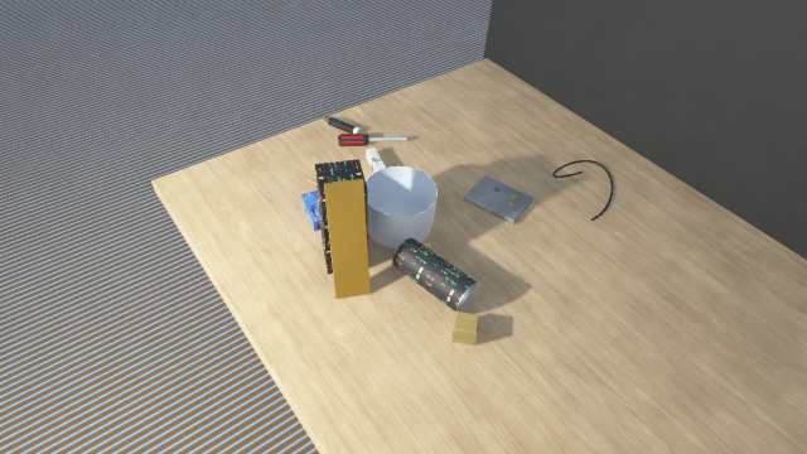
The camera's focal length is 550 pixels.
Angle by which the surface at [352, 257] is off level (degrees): 76 degrees
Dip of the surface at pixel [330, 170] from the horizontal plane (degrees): 0 degrees
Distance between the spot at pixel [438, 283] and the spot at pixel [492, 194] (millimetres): 256 mm
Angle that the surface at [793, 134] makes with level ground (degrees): 90 degrees
